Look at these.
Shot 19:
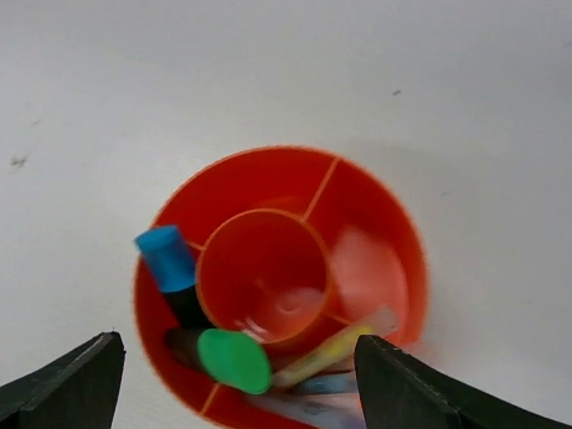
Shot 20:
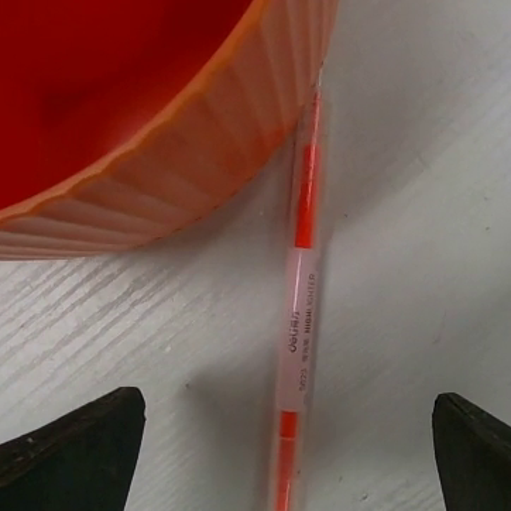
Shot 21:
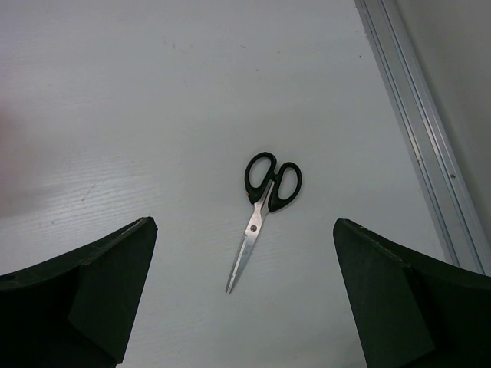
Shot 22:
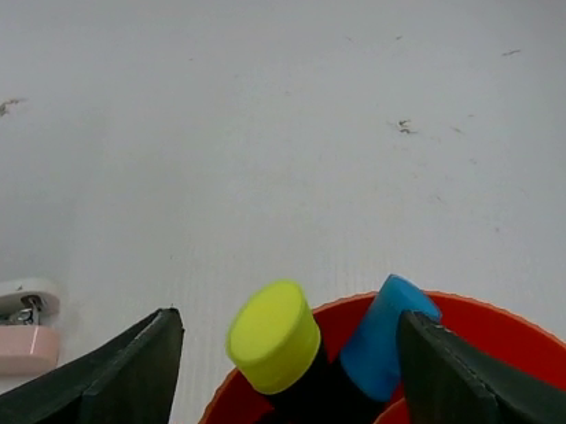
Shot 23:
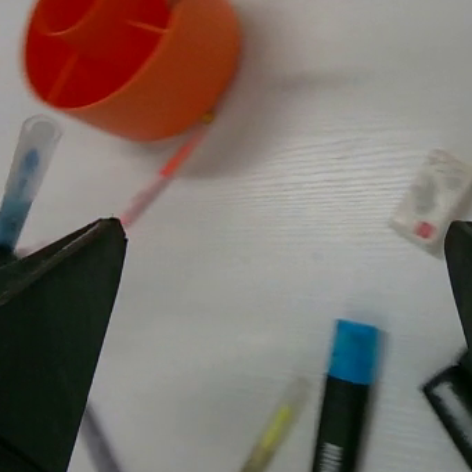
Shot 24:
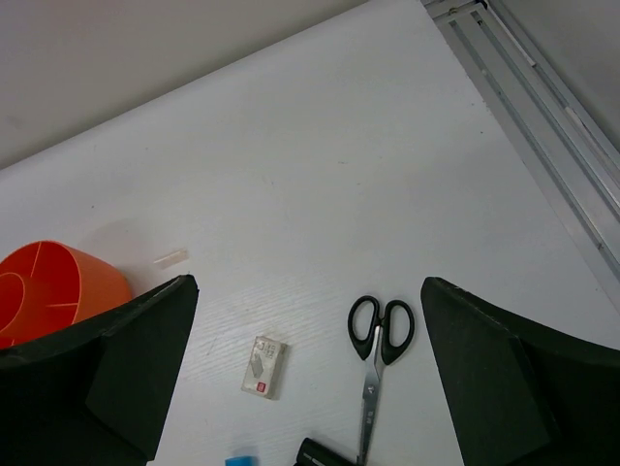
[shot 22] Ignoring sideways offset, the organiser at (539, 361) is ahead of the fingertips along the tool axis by 0.012 meters.
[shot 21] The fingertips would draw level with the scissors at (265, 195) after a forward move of 0.127 meters.
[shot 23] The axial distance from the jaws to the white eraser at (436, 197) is 0.108 meters.
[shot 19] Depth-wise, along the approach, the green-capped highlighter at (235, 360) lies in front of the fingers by 0.021 meters.
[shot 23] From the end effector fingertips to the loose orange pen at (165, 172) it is 0.296 meters.
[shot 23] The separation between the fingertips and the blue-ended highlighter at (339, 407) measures 0.199 meters.
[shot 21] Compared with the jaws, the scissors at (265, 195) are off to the right.
